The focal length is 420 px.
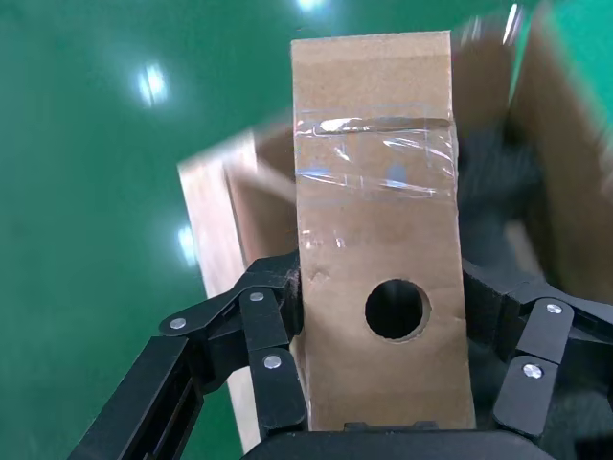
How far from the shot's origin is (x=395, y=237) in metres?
0.135

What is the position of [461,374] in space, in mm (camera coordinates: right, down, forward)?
(50, 47, 131)

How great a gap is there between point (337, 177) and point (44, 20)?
2.566 feet

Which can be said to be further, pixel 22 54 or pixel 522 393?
pixel 22 54

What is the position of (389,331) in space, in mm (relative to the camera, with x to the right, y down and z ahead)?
(29, 35, 144)

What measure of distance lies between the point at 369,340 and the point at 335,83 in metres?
0.086

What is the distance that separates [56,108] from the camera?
2.230ft

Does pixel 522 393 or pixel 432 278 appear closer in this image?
pixel 522 393

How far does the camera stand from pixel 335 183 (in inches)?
5.46

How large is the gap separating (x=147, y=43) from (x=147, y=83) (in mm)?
62

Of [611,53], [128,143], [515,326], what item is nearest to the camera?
[515,326]

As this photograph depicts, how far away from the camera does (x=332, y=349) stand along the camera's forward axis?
137 mm

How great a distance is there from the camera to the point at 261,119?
1.864 feet

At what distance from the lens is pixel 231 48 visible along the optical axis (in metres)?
0.592

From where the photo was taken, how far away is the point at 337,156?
139 mm

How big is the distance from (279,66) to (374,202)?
48.3 centimetres

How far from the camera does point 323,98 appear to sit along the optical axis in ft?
0.461

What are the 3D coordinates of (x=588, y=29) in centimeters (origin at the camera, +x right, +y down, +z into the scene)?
(31.3, -22.3, 43.7)

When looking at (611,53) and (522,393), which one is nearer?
(522,393)

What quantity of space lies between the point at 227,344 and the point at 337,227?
5.0 centimetres

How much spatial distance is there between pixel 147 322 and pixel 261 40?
41.4 cm

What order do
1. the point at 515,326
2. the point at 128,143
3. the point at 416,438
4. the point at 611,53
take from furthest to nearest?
the point at 128,143
the point at 611,53
the point at 515,326
the point at 416,438

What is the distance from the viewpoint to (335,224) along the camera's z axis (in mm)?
138
